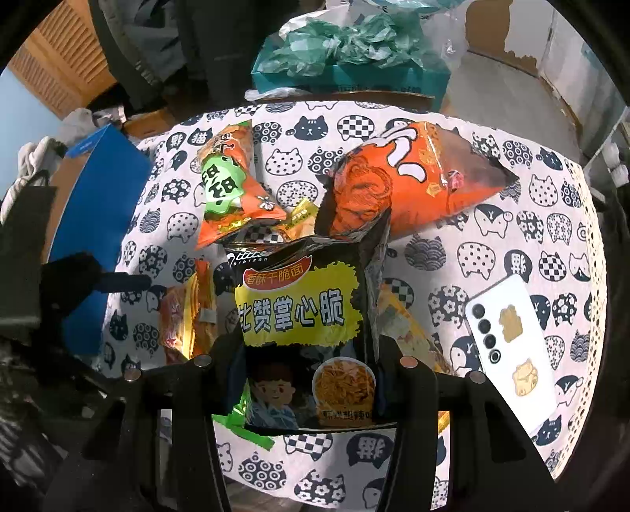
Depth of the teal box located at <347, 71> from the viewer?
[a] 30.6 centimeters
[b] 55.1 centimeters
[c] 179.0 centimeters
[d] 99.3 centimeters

a

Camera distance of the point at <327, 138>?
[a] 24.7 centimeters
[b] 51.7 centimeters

a

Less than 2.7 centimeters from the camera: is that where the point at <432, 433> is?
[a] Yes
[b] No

b

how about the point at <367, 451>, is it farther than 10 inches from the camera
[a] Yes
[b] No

b

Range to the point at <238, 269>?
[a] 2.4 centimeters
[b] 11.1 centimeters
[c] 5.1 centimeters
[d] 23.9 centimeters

b

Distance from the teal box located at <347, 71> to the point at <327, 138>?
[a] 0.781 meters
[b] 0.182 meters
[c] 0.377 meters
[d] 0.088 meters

b

